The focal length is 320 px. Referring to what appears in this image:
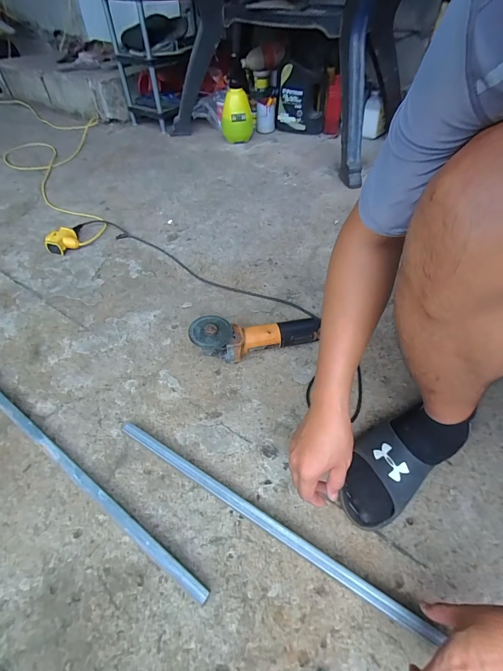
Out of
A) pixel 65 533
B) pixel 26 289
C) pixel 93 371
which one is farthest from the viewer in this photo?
pixel 26 289

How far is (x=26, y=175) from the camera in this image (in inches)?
48.48

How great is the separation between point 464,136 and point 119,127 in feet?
5.76

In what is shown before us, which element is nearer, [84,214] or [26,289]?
[26,289]

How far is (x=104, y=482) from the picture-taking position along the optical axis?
55.0cm

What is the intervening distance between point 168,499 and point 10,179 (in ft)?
4.36

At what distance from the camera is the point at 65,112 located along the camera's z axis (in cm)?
157.0

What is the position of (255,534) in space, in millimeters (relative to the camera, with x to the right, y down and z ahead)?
(6, 311, 499)

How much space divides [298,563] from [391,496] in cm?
17.2

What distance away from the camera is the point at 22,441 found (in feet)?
1.95

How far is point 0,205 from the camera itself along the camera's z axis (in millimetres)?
1109

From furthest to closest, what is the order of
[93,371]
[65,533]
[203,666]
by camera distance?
1. [93,371]
2. [65,533]
3. [203,666]

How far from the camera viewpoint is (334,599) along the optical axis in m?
0.45

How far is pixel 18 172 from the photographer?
1.24 metres

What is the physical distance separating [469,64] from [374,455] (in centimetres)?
49.4

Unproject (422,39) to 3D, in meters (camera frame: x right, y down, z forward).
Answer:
(0.695, -1.202, 1.299)

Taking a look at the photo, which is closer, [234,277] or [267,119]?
[234,277]

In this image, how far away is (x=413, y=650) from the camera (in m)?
0.41

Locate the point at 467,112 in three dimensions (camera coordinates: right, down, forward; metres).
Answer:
(0.137, -0.141, 0.202)

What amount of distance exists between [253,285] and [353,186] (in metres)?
0.65

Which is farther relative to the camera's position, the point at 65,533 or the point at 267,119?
the point at 267,119

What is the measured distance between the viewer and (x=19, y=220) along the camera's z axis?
3.456 feet

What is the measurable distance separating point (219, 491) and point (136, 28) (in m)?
1.73
